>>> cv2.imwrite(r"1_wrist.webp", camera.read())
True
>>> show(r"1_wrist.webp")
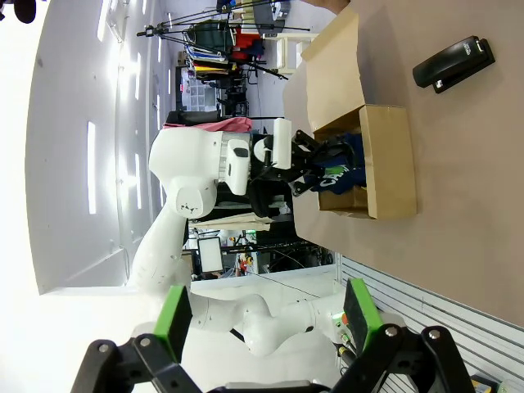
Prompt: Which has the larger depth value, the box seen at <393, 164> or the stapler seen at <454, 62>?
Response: box

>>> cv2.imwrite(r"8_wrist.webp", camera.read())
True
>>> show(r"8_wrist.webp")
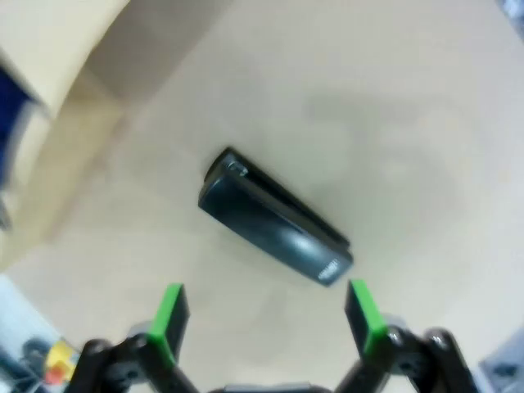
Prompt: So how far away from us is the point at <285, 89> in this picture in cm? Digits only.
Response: 19.3

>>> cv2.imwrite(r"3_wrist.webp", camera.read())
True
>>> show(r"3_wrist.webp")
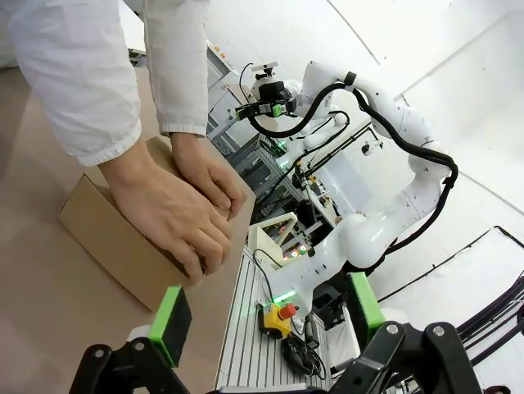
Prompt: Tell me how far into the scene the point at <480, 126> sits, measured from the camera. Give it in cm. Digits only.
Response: 380.2

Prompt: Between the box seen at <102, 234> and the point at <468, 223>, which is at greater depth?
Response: point at <468, 223>

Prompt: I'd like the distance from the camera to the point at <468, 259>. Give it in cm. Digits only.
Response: 241.4

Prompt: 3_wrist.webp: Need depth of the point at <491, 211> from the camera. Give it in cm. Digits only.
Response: 262.0

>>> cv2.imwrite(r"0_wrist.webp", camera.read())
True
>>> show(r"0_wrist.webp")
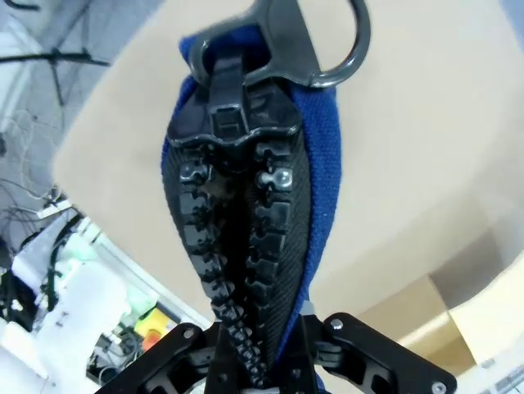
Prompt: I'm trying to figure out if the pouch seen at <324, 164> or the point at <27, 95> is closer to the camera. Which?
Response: pouch seen at <324, 164>

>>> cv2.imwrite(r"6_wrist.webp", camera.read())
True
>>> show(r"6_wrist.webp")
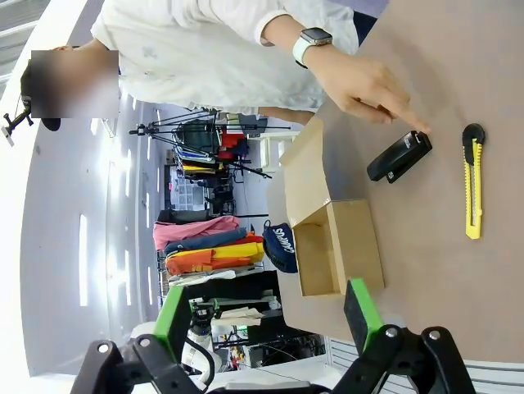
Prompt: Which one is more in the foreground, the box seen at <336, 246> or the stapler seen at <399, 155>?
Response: stapler

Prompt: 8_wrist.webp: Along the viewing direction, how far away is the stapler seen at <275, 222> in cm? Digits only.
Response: 17.5

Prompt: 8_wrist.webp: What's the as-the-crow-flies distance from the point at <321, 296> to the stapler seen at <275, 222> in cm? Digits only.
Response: 10.7

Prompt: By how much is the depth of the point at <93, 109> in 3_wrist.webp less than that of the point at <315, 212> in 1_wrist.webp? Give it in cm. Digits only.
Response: 69.0

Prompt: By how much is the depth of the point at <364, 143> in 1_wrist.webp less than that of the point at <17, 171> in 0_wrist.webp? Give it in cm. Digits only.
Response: 82.7

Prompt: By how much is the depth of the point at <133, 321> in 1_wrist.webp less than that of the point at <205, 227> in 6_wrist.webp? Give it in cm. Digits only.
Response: 48.9

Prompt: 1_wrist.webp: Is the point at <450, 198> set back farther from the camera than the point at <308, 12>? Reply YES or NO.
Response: NO

